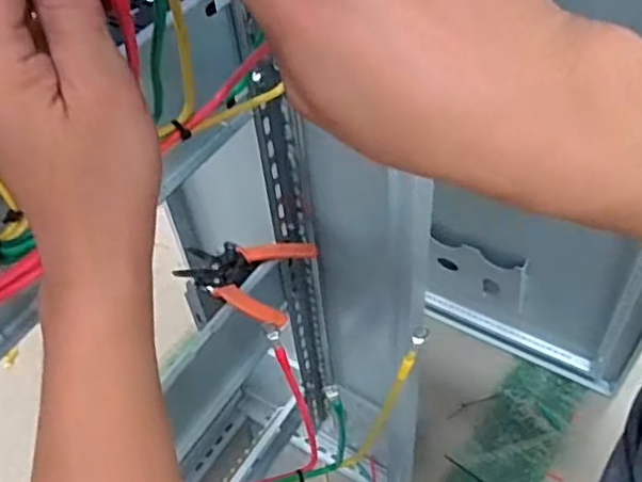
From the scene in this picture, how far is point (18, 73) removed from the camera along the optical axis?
0.238m

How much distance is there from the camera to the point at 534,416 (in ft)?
4.064

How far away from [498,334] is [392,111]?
1115mm

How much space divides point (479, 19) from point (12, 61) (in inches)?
6.38

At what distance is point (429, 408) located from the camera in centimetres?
124.1

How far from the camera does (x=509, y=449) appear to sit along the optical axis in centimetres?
120.7

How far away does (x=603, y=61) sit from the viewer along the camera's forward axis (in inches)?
7.79

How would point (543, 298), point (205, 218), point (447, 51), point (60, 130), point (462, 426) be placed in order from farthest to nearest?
1. point (462, 426)
2. point (543, 298)
3. point (205, 218)
4. point (60, 130)
5. point (447, 51)

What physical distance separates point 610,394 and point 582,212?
113.9cm

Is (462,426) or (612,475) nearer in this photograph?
(612,475)

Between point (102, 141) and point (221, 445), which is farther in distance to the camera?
point (221, 445)

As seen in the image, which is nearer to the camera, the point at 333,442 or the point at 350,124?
the point at 350,124

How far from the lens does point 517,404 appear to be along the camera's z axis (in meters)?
1.250

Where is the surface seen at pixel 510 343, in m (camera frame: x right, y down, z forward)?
(0.362, 0.197, 1.275)

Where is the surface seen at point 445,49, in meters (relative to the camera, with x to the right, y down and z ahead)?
(0.037, -0.057, 0.198)

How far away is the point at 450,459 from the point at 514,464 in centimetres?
11.2

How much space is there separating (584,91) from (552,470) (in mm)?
1141

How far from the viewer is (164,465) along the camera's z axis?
0.960 ft

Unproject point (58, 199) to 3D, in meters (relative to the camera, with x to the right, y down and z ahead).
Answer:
(-0.100, -0.016, 0.253)

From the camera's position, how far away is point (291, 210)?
74.8 centimetres

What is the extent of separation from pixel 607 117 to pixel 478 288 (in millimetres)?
975

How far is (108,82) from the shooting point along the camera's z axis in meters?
0.253

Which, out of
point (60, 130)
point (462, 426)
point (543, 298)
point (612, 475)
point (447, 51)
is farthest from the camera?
point (462, 426)
